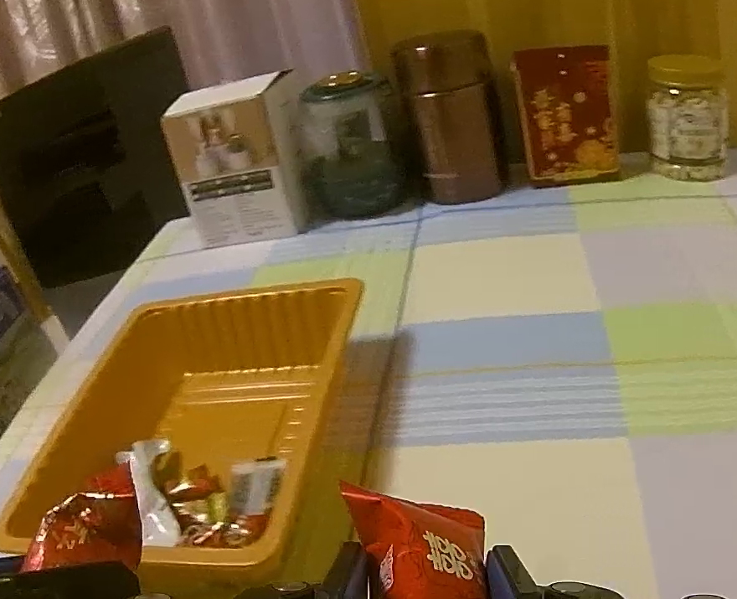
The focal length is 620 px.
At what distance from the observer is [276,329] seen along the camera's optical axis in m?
0.52

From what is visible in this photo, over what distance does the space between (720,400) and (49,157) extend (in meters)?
1.04

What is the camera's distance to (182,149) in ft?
2.38

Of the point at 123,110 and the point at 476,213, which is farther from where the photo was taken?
the point at 123,110

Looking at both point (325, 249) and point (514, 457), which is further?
point (325, 249)

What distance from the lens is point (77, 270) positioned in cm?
109.1

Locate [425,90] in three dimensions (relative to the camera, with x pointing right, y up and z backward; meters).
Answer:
(0.060, 0.240, -0.689)

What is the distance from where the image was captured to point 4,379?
0.96 meters

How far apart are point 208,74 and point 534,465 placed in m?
1.59

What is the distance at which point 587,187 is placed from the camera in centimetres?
70.4

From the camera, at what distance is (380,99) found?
0.71m

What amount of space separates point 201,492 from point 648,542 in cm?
28.6

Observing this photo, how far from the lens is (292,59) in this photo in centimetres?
163.8

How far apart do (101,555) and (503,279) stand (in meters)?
0.47

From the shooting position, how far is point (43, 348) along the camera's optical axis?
108.1 centimetres

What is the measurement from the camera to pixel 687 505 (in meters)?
0.31

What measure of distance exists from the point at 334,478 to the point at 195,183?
472mm

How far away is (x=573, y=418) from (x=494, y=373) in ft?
0.26

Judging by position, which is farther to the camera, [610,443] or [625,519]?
[610,443]

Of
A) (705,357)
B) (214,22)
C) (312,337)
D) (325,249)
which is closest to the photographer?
(705,357)

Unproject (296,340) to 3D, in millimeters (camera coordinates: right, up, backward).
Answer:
(-60, -34, -523)

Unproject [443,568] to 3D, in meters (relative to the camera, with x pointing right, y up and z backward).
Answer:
(0.016, -0.057, -0.125)

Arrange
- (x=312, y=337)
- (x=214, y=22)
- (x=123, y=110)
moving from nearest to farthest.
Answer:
(x=312, y=337)
(x=123, y=110)
(x=214, y=22)
